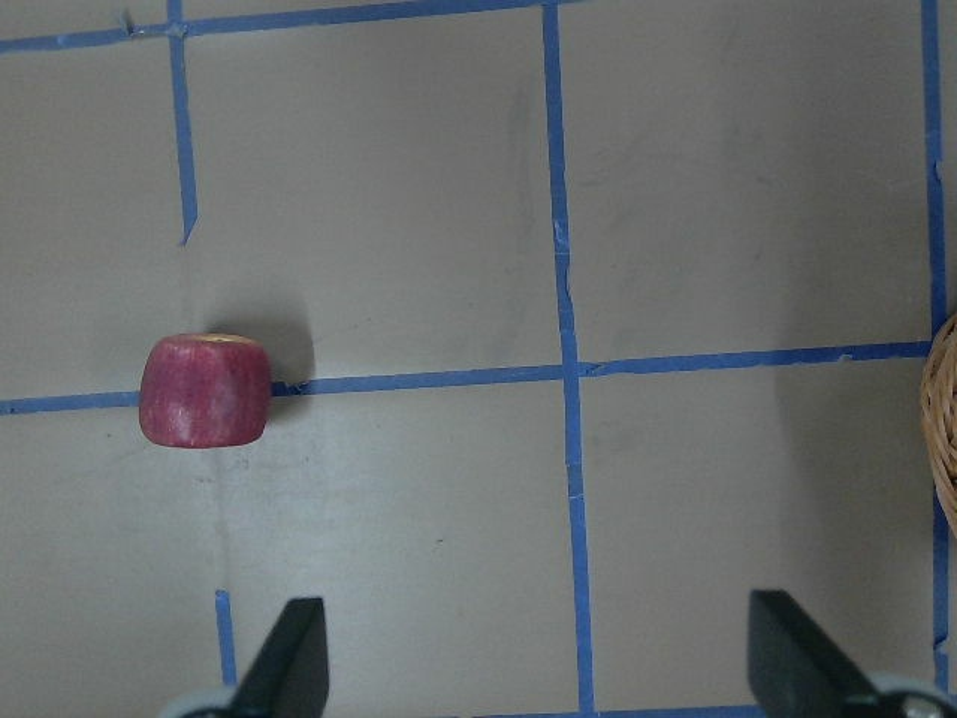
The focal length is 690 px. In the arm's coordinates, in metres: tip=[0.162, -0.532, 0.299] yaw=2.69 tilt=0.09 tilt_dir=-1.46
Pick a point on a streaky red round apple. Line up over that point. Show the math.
Streaky red round apple: at (207, 385)
Spot straight below the gripper: (525, 440)
Gap right in the image ≈ -0.185 m
Gap up in the image ≈ 0.042 m
Image right, in the arm's axes = (cos(yaw), sin(yaw)) = (cos(2.69), sin(2.69)) = (-0.900, 0.436)
Image up, in the arm's axes = (-sin(yaw), cos(yaw)) = (-0.436, -0.900)
Move = gap right × image right + gap up × image up = -0.185 × (-0.900, 0.436) + 0.042 × (-0.436, -0.900) = (0.148, -0.118) m
Goal = tip + move = (0.162, -0.532) + (0.148, -0.118) = (0.310, -0.650) m
Distance to move = √(0.148² + (-0.118)²) = 0.189 m
Already lined up (within 0.02 m)? 0.189 ≥ 0.02, so no
